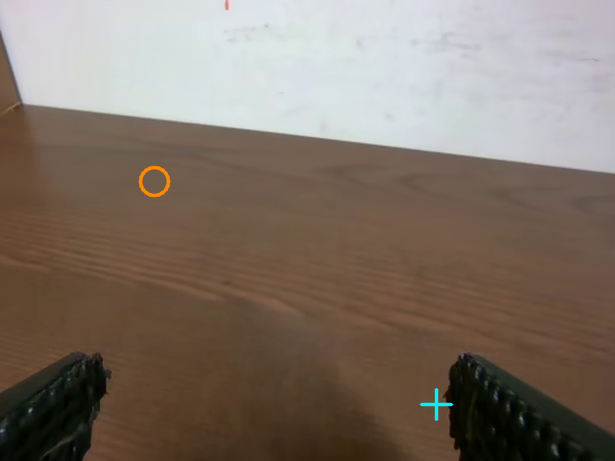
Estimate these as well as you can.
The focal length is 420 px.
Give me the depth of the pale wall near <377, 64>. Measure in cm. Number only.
54.8

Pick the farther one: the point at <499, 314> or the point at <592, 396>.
point at <499, 314>

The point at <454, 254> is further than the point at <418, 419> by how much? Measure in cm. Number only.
14.7

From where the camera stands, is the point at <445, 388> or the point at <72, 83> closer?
point at <445, 388>

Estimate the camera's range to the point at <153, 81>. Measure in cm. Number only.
59.5

